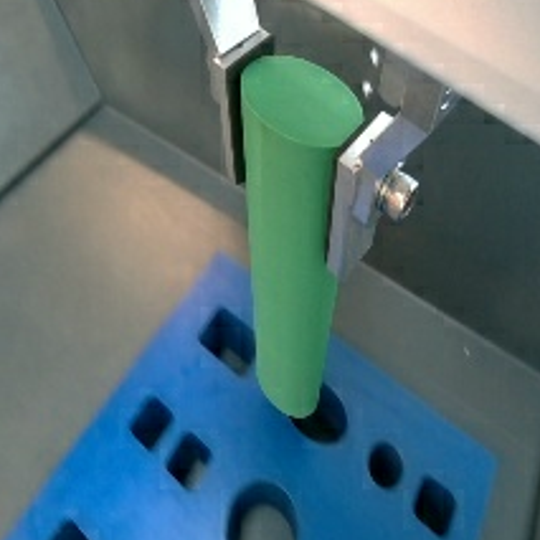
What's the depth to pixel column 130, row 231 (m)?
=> 0.403 meters
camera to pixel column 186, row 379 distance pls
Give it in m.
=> 0.274 meters
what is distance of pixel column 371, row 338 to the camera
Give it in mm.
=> 344 millimeters
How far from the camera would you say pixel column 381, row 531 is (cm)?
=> 22.8 centimeters
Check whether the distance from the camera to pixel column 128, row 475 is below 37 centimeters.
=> yes
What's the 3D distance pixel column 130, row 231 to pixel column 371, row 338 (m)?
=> 0.249 meters
